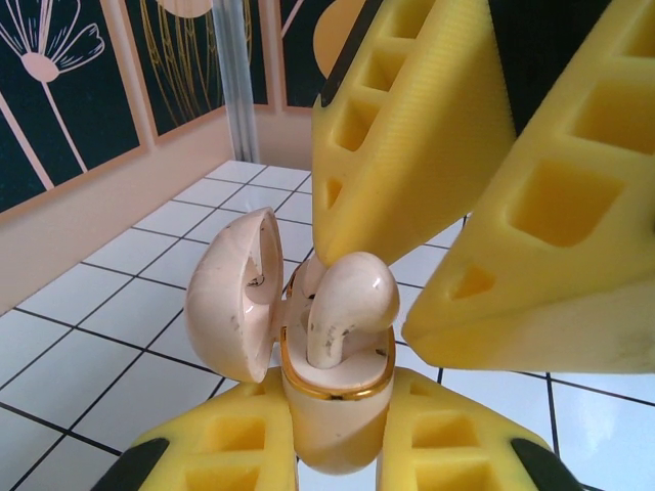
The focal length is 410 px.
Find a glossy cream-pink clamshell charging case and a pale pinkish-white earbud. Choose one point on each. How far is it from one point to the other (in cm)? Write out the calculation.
Glossy cream-pink clamshell charging case: pixel (333, 431), depth ~ 7.2 cm
Pale pinkish-white earbud: pixel (348, 301), depth ~ 6.9 cm
Offset in the image plane ~ 2.4 cm
Depth offset = 7.2 - 6.9 = 0.3 cm
Total distance = sqrt(offset in the image plane**2 + depth offset**2) = sqrt(2.4**2 + 0.3**2) = 2.4 cm
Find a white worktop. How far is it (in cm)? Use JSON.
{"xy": [103, 327], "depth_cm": 46.0}
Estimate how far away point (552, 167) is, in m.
0.05
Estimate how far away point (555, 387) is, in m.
0.38
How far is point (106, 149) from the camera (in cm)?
57.7
